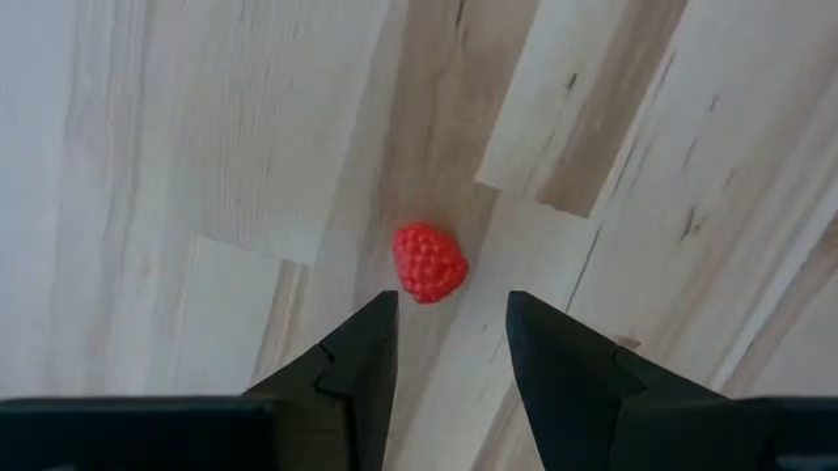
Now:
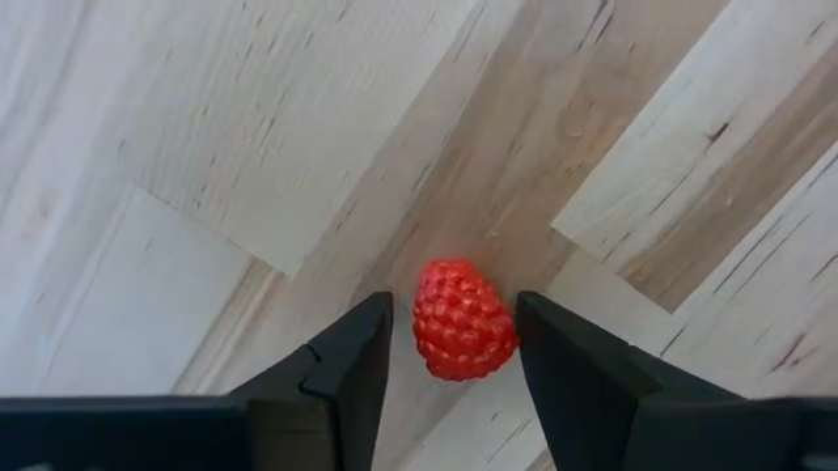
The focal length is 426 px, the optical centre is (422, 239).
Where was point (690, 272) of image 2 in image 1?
[589, 185]
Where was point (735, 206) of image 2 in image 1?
[604, 129]
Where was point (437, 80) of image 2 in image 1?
[365, 108]
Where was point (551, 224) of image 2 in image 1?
[475, 180]
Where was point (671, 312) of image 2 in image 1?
[586, 217]
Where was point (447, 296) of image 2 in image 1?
[410, 248]
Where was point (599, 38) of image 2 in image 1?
[463, 47]
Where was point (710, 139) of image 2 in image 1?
[567, 87]
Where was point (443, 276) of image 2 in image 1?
[406, 236]
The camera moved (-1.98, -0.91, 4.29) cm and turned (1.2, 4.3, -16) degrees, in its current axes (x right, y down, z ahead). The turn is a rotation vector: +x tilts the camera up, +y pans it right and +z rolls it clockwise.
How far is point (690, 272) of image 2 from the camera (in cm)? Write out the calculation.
Same point in image 1: (589, 185)
Lens distortion: small
Corrected for the turn = (589, 185) rotated by (-1.2, -4.3, 16) degrees = (560, 238)
Disparity in x = 560 - 690 = -130 px
Pixels from centre = 560 - 422 = 138 px
Depth = (focal length × move right - pixels from centre × move ahead) / disparity = (426 × (-1.98) - 138 × 4.29) / (-130) = (-843.48 - 592.02) / (-130) = -1435.5 / (-130) = 11.0 cm
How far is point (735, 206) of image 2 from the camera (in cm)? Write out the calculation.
Same point in image 1: (604, 129)
Lens distortion: small
Corrected for the turn = (604, 129) rotated by (-1.2, -4.3, 16) degrees = (588, 190)
Disparity in x = 588 - 735 = -147 px
Pixels from centre = 588 - 422 = 166 px
Depth = (focal length × move right - pixels from centre × move ahead) / disparity = (426 × (-1.98) - 166 × 4.29) / (-147) = (-843.48 - 712.14) / (-147) = -1555.62 / (-147) = 10.6 cm
